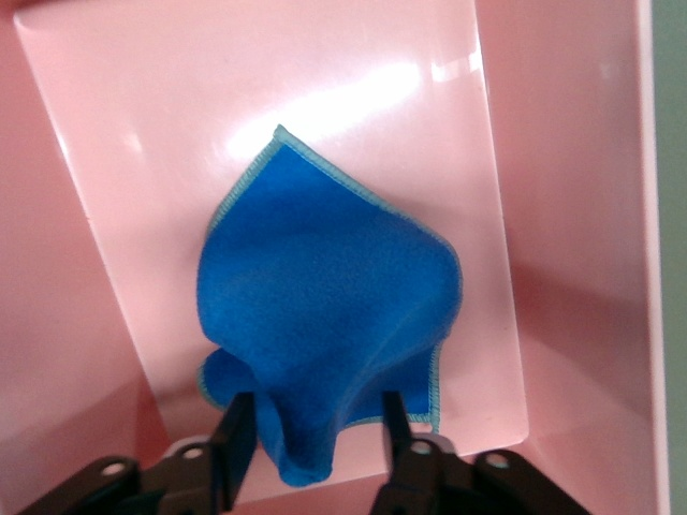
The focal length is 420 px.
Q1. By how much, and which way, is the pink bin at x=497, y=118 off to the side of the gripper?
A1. 8.9 cm to the right.

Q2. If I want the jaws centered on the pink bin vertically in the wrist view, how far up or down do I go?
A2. Around 12.5 cm up, I think.

